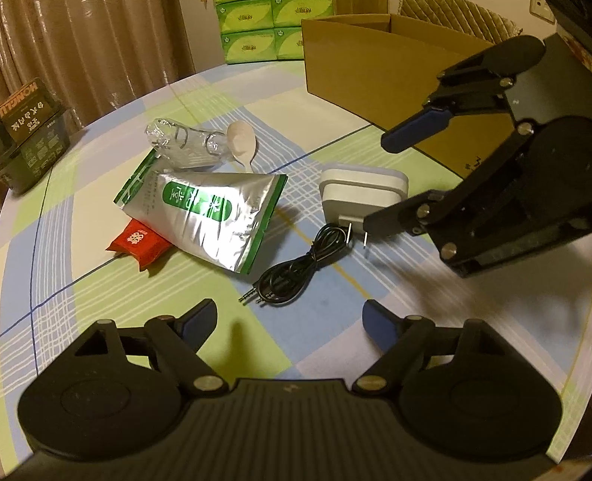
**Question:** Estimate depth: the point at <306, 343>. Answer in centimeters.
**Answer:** 16.9 centimeters.

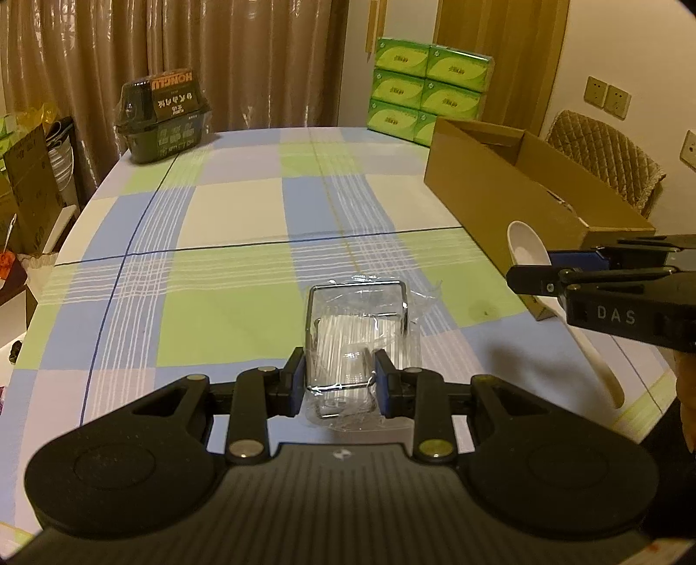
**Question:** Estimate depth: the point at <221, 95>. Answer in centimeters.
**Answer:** 123.3 centimeters.

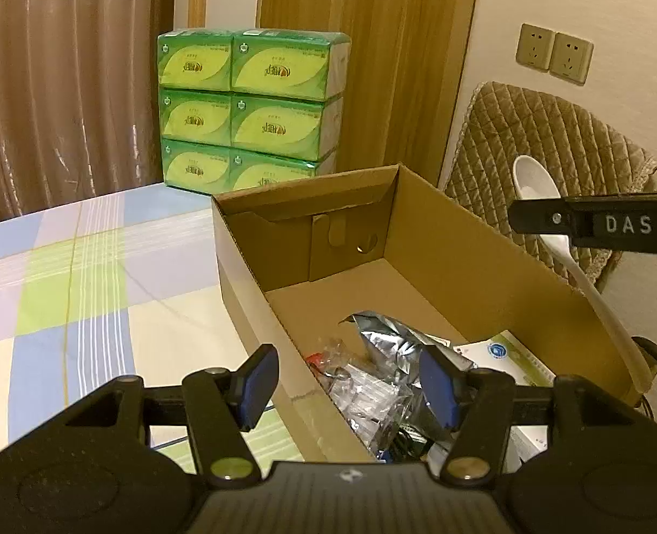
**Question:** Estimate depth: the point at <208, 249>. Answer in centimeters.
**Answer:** 48.1 centimeters.

